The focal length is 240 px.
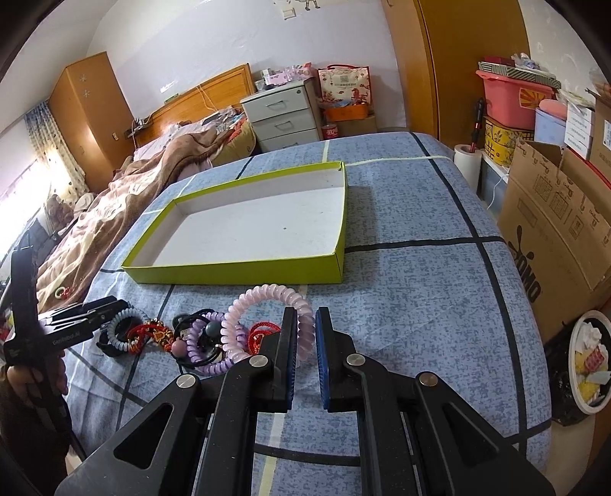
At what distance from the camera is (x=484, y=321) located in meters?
0.121

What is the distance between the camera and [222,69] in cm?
132.2

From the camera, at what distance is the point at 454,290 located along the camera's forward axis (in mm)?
144

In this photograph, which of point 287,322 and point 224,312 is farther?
point 224,312

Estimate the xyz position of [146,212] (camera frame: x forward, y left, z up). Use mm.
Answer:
(431, 350, 98)

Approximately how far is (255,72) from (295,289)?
72.94 inches

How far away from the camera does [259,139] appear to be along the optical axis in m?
1.319

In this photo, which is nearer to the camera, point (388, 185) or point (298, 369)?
point (298, 369)

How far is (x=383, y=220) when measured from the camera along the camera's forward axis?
213mm

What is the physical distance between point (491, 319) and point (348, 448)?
4.90 inches

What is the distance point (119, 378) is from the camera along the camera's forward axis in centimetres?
15.6

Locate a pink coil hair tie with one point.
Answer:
[267,294]

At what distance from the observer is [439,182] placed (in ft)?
0.756

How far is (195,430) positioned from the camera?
48mm

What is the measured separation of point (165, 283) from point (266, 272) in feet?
0.457

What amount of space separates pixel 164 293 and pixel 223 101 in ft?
5.904

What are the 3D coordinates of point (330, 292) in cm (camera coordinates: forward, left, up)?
(17.6, -2.0, -2.8)

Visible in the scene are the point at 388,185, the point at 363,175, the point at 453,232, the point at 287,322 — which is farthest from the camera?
the point at 363,175
